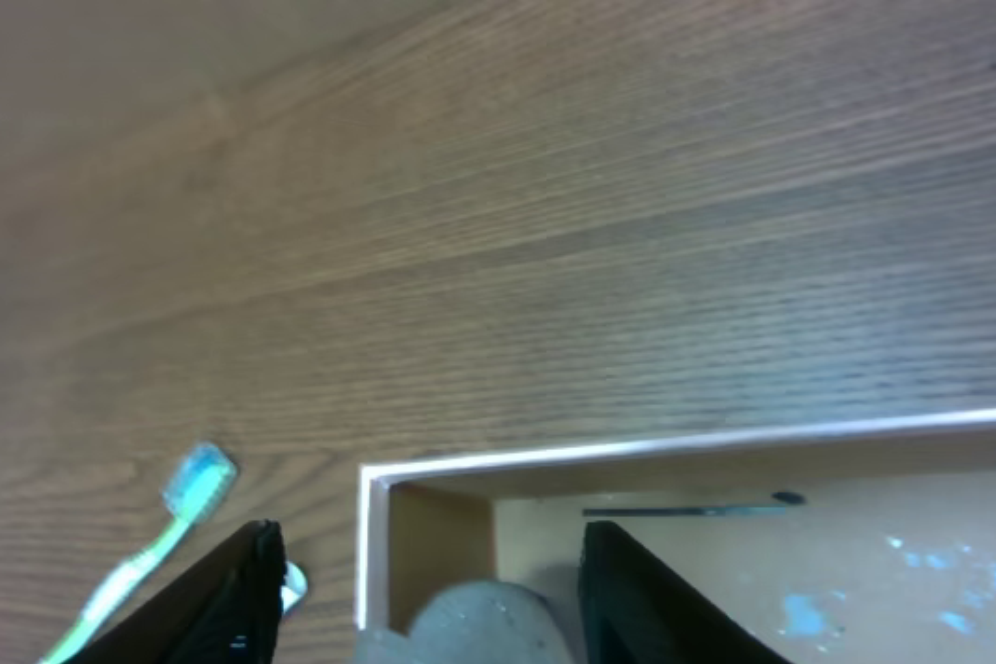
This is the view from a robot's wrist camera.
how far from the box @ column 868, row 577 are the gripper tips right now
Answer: The distance from the fingertips to the box is 0.170 metres.
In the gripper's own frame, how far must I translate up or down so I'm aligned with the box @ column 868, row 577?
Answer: The TCP, moving up or down in gripper coordinates to center on the box @ column 868, row 577, needs to go 0.074 metres down.
